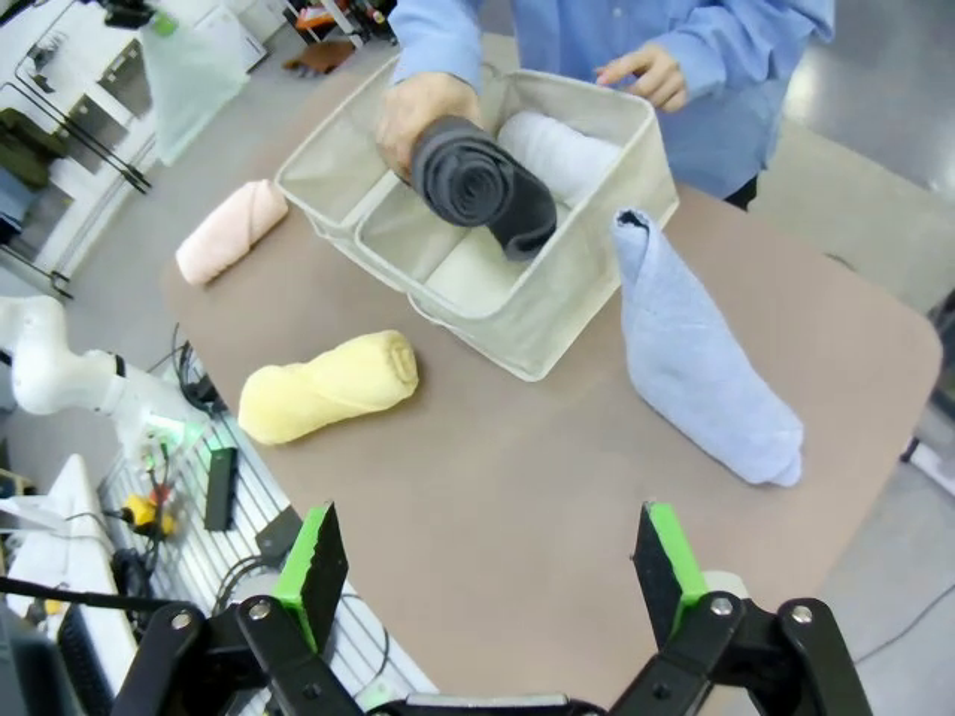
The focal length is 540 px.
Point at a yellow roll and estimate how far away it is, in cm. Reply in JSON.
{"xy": [366, 376], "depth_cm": 56.5}
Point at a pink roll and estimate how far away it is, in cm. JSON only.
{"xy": [257, 208], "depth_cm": 81.5}
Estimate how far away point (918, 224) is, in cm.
125.8
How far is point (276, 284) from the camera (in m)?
0.801
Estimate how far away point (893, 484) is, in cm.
106.2
